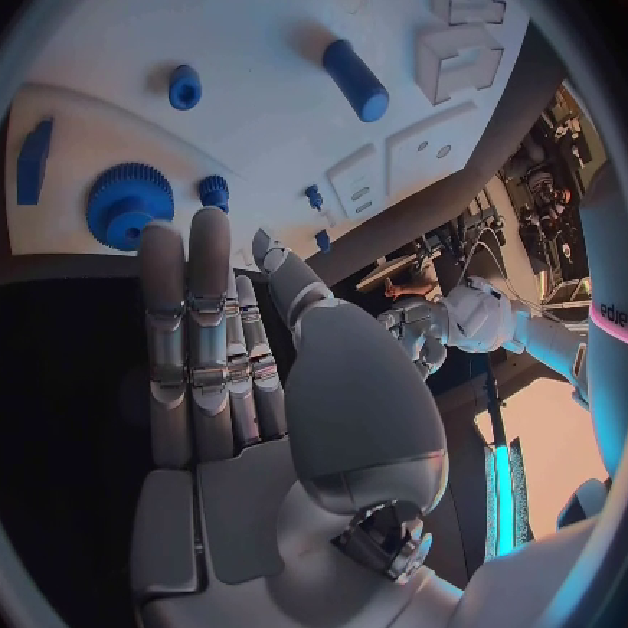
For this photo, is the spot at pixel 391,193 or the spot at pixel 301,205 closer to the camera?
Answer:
The spot at pixel 301,205
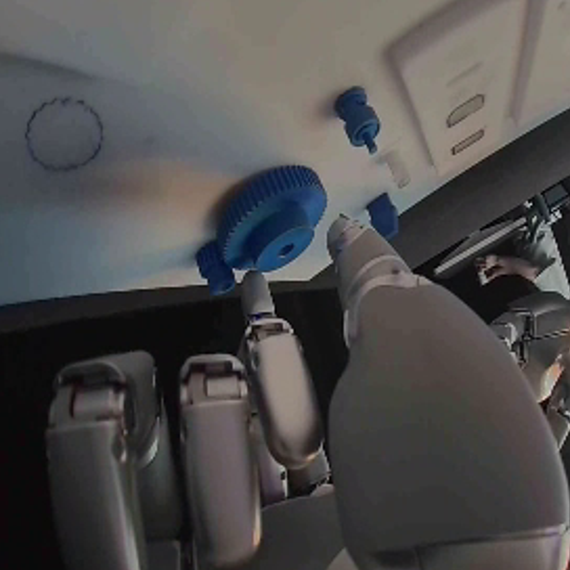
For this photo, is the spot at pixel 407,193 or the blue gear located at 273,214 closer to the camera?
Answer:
The blue gear located at 273,214
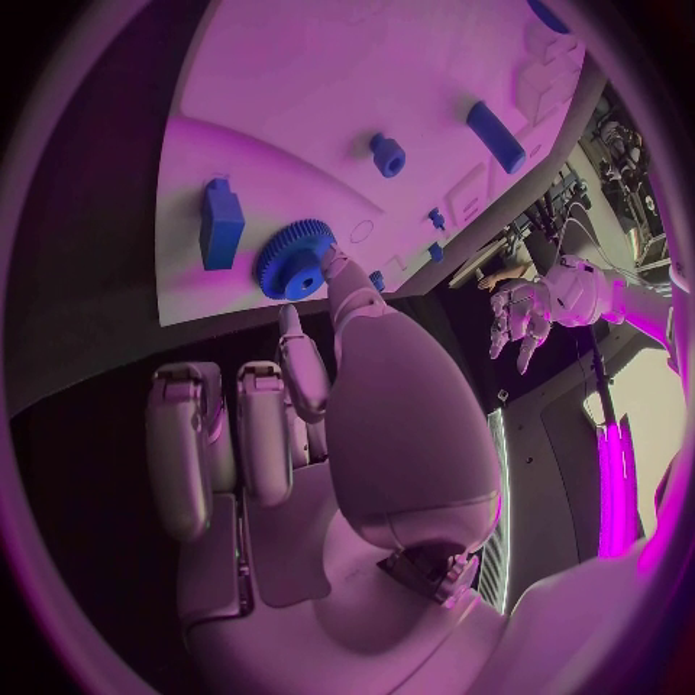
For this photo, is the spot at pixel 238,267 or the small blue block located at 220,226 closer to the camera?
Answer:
The small blue block located at 220,226
